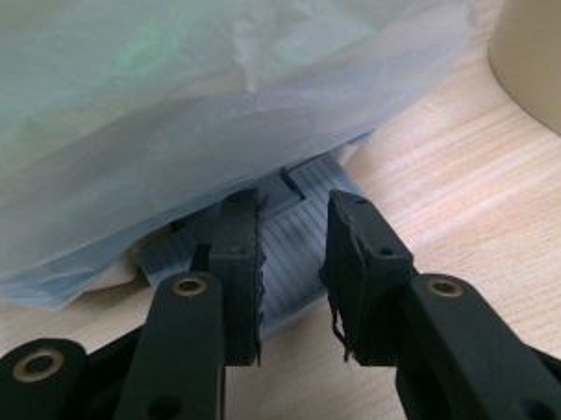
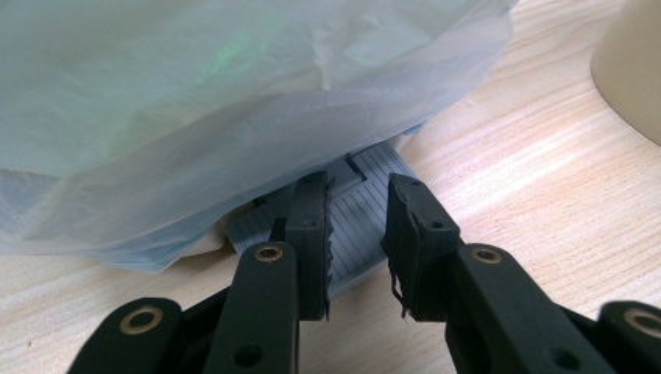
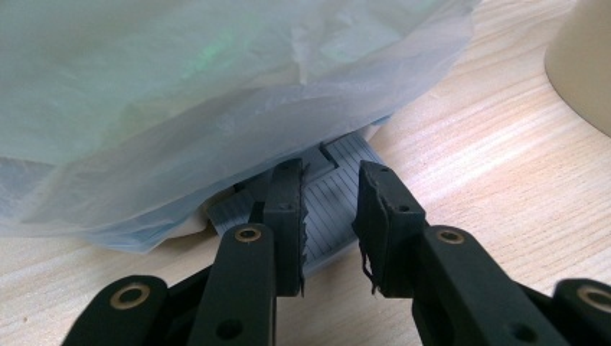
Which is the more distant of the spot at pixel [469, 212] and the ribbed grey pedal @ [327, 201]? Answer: the spot at pixel [469, 212]
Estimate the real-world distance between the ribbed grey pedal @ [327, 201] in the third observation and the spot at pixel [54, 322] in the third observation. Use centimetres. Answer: approx. 10.1cm
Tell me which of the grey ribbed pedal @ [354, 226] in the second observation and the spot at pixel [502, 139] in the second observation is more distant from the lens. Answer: the spot at pixel [502, 139] in the second observation
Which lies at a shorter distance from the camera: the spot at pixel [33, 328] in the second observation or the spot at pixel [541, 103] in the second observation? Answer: the spot at pixel [33, 328] in the second observation
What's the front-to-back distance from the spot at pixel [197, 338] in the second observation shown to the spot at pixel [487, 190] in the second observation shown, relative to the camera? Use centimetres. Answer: approx. 7.6cm
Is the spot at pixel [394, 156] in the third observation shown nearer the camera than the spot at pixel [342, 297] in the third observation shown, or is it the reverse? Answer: the spot at pixel [342, 297] in the third observation shown
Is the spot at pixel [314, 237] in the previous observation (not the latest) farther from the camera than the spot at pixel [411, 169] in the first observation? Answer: no
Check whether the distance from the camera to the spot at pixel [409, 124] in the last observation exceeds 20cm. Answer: no
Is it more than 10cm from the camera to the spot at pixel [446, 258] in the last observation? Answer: no
